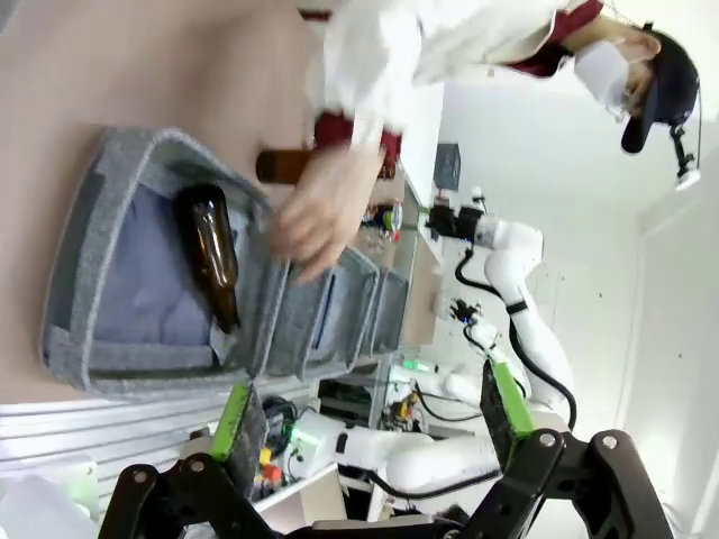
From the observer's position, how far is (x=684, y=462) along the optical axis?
2257mm

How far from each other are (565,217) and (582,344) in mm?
1227

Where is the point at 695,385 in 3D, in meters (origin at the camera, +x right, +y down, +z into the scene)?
(2.703, 0.884, 2.376)

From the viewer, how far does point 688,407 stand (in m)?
2.407

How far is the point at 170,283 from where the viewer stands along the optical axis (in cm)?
41.7

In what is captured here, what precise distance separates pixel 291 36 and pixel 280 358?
1.651 feet

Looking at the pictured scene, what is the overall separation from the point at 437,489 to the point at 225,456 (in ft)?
3.273

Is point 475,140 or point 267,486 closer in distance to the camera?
point 267,486

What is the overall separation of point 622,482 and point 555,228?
13.166 feet

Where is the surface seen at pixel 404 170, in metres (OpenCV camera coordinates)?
(0.156, -0.364, 1.365)

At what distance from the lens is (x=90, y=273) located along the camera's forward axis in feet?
0.847

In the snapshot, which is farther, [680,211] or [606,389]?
[606,389]

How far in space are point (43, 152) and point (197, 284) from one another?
9.72 inches

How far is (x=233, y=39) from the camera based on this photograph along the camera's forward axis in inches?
17.65

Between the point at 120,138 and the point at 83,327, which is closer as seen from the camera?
the point at 83,327

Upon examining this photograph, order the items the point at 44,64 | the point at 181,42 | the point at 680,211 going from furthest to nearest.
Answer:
1. the point at 680,211
2. the point at 181,42
3. the point at 44,64

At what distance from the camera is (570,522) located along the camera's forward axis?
3227 millimetres

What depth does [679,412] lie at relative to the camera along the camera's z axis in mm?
2487

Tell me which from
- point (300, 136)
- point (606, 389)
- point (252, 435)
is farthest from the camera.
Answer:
point (606, 389)

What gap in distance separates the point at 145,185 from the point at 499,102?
3094 millimetres

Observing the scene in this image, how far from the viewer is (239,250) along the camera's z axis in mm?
522

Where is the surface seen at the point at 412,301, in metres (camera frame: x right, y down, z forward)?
(0.289, 0.140, 2.197)

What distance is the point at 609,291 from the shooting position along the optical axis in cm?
335.0
